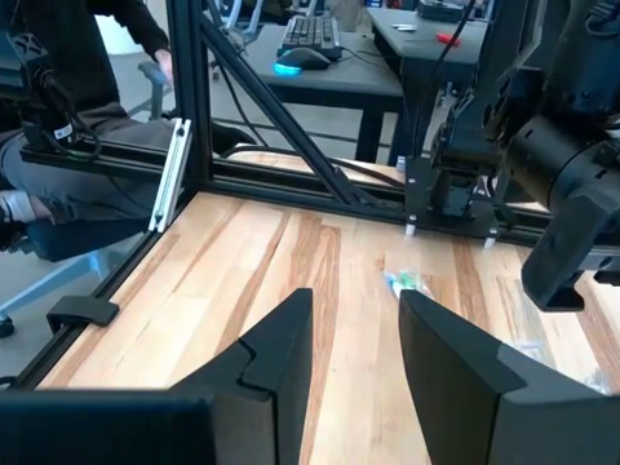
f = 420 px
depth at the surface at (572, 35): 22.2cm
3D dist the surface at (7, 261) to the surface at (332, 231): 160.1cm
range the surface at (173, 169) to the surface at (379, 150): 63.5cm
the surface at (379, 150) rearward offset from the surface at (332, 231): 49.5cm
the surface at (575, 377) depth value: 39.4cm
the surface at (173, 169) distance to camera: 53.9cm
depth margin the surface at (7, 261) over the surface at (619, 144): 140.6cm
